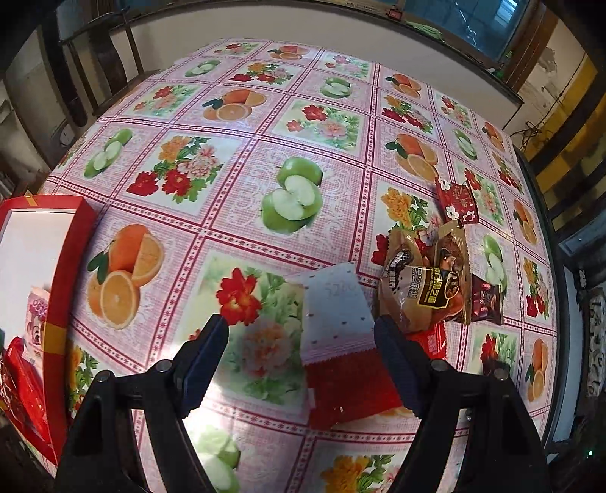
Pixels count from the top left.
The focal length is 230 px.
<question>Please report the distance between the lens and the spot at (x=336, y=412).
(A) 0.190 meters
(B) 0.127 meters</question>
<answer>(B) 0.127 meters</answer>
<question>which is deeper the spot at (x=361, y=412) or the spot at (x=485, y=336)
(A) the spot at (x=361, y=412)
(B) the spot at (x=485, y=336)</question>
<answer>(B) the spot at (x=485, y=336)</answer>
<question>How far is the spot at (x=292, y=309) from the spot at (x=476, y=157)?
(A) 0.840 meters
(B) 0.398 meters</question>
<answer>(B) 0.398 meters</answer>
<question>How far off is the spot at (x=476, y=157) from whoever took this picture?
(A) 0.145 meters
(B) 0.603 meters
(C) 0.295 meters</question>
<answer>(C) 0.295 meters</answer>
<question>which of the spot at (x=292, y=309) and the spot at (x=139, y=109) does the camera see from farther away
(A) the spot at (x=292, y=309)
(B) the spot at (x=139, y=109)</question>
<answer>(B) the spot at (x=139, y=109)</answer>
<question>Give me the range from the camera to the spot at (x=465, y=117).
(A) 0.691 meters
(B) 0.247 meters
(C) 0.491 meters
(D) 0.348 meters</question>
<answer>(D) 0.348 meters</answer>
<question>Measure the spot at (x=485, y=336) to the spot at (x=465, y=117), straight line.
(A) 0.918 meters
(B) 0.456 meters</question>
<answer>(B) 0.456 meters</answer>
